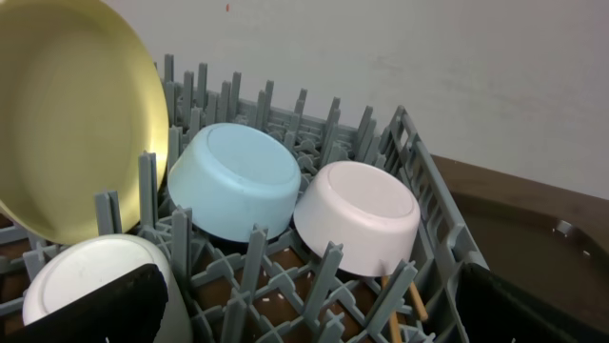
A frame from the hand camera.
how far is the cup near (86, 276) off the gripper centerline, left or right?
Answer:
3.9 inches left, approximately.
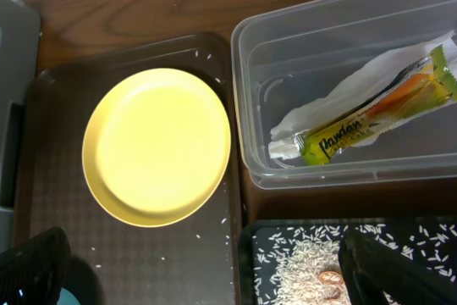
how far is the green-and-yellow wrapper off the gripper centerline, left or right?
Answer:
5.8 inches right, approximately.
